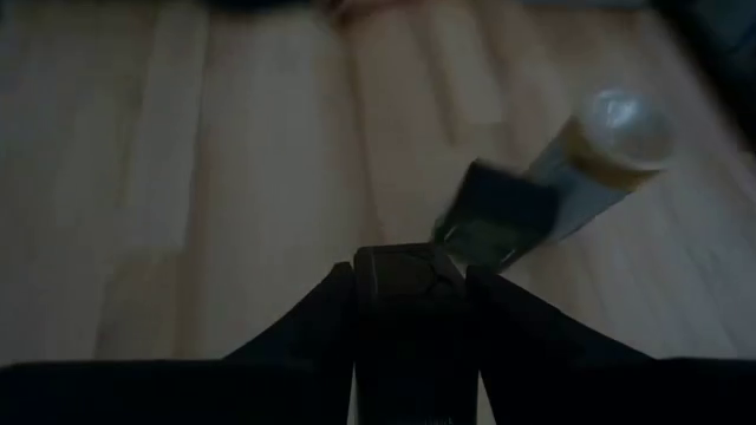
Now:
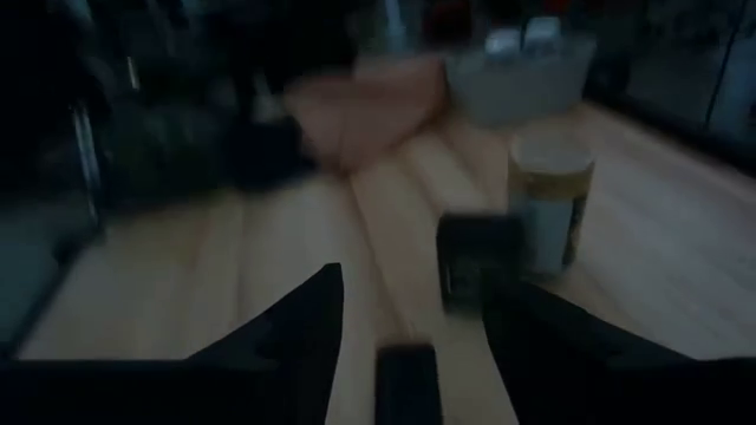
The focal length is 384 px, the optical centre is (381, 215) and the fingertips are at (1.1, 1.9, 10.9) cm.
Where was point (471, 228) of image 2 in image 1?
[503, 187]
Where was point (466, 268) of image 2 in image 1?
[477, 228]
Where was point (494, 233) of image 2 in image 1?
[526, 201]
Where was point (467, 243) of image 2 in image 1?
[492, 205]
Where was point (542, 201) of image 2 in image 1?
[588, 178]
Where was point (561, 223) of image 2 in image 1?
[594, 206]
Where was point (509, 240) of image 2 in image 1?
[539, 216]
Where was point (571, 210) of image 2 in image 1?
[611, 199]
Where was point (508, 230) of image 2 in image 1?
[542, 204]
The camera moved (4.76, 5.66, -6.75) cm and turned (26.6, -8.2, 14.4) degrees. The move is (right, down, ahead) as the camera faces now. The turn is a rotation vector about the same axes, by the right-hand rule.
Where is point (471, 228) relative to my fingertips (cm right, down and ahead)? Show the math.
Same point in image 1: (503, 187)
Lens distortion: small
With the camera's turn undone = (503, 187) rotated by (-26.6, 8.2, -14.4) degrees = (589, 333)
Disparity in x = 589 - 471 = 118 px
Pixels from centre = 589 - 381 = 208 px
Depth = (focal length × move right - pixels from centre × move ahead) / disparity = (384 × 4.76 - 208 × (-6.75)) / 118 = (1827.84 - (-1404)) / 118 = 3231.84 / 118 = 27.4 cm
Right of the camera = (x - centre x) × depth / focal length = (471 - 381) × 27.4 / 384 = 6.4 cm
Down from the camera = (y - centre y) × depth / focal length = (228 - 215) × 27.4 / 384 = 0.9 cm
From the fingertips = (right, down, depth) - fingertips = (6.4, 0.9, 27.4) - (1.1, 1.9, 10.9) = (5.3, -1.0, 16.5) cm
Between the fingers? no
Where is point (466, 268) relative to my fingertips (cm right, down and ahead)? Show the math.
Same point in image 1: (477, 228)
Lens distortion: small
With the camera's turn undone = (477, 228) rotated by (-26.6, 8.2, -14.4) degrees = (580, 389)
Disparity in y = 389 - 268 = 121 px
Pixels from centre = 389 - 215 = 174 px
Depth = (focal length × move down - pixels from centre × move ahead) / disparity = (384 × 5.66 - 174 × (-6.75)) / 121 = (2173.44 - (-1174.5)) / 121 = 3347.94 / 121 = 27.7 cm
Right of the camera = (x - centre x) × depth / focal length = (466 - 381) × 27.7 / 384 = 6.1 cm
Down from the camera = (y - centre y) × depth / focal length = (268 - 215) × 27.7 / 384 = 3.8 cm
From the fingertips = (right, down, depth) - fingertips = (6.1, 3.8, 27.7) - (1.1, 1.9, 10.9) = (5.0, 1.9, 16.8) cm
Between the fingers? no
